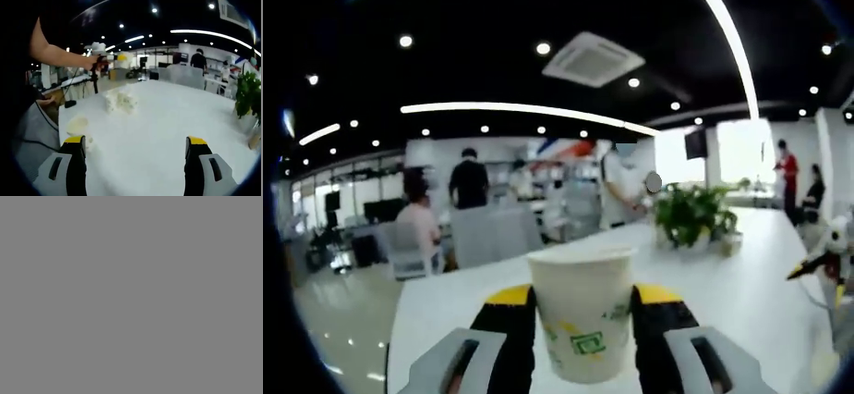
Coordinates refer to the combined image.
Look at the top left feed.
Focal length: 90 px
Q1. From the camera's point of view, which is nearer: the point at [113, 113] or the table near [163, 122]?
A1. table near [163, 122]

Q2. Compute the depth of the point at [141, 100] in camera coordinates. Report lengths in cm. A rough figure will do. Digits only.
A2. 55

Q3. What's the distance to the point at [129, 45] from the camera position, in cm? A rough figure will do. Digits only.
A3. 501

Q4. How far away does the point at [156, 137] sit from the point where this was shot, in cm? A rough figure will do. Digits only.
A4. 26

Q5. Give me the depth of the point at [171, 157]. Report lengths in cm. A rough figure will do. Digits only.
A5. 18

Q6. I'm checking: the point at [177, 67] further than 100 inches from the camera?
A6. Nope

